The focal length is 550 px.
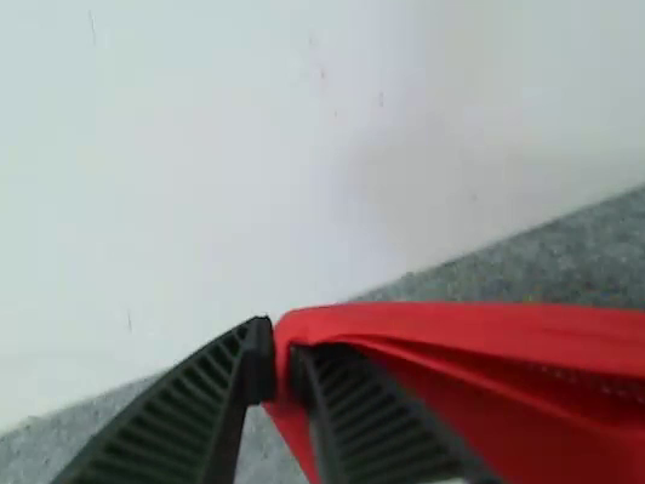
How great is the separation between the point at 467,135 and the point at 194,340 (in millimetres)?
179

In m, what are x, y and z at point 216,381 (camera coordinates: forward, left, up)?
(0.110, 0.021, -0.028)

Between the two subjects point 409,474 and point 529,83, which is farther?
point 529,83

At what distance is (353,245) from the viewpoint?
0.276 metres

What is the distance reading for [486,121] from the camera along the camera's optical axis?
272mm

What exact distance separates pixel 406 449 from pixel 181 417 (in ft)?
0.127

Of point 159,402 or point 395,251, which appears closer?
point 159,402

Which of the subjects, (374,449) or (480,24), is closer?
(374,449)

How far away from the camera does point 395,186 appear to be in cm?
27.7

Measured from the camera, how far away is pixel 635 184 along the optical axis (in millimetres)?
262

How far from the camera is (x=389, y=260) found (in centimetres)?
27.1

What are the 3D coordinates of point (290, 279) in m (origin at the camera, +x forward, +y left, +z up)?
(0.283, 0.017, -0.019)

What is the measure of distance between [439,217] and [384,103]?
61 mm

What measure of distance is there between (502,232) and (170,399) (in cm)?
20.2

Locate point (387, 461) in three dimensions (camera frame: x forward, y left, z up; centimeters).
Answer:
(8.9, -1.0, -3.5)

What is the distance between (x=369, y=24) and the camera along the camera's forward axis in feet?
0.790

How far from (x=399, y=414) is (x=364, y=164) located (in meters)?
0.188

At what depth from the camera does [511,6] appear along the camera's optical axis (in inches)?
9.19

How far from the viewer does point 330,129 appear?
265mm

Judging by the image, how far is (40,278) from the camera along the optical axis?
11.71 inches

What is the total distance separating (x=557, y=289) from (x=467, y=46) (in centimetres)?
11.3
